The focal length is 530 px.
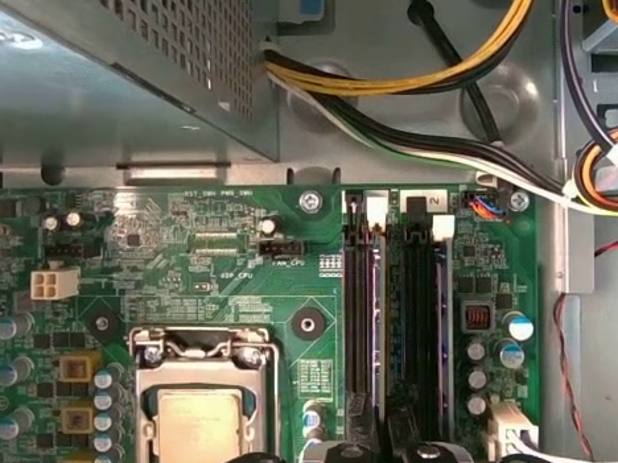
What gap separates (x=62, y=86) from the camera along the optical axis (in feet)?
0.273

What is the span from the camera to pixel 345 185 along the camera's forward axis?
0.186 metres

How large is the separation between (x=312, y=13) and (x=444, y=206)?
8.8cm

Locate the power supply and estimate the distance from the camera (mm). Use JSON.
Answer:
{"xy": [110, 8], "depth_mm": 73}

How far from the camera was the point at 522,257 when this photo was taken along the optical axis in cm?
17.8

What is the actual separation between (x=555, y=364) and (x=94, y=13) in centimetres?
18.0

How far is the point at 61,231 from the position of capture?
0.198 metres

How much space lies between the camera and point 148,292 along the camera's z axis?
194 mm

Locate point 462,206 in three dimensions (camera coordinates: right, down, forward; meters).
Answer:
(0.054, -0.009, 0.179)

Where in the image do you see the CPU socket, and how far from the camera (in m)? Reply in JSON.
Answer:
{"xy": [201, 417], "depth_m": 0.187}

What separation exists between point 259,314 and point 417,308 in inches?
2.22

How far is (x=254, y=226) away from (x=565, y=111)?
4.71 inches

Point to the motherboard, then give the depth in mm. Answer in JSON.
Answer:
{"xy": [190, 246], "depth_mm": 193}

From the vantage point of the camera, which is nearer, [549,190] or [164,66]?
[164,66]

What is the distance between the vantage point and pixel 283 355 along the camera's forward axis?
0.188m

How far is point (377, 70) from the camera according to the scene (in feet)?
0.632

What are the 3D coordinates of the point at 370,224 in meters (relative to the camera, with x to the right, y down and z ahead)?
(0.020, -0.002, 0.168)

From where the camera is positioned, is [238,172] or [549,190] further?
[238,172]

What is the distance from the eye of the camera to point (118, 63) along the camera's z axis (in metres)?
0.075
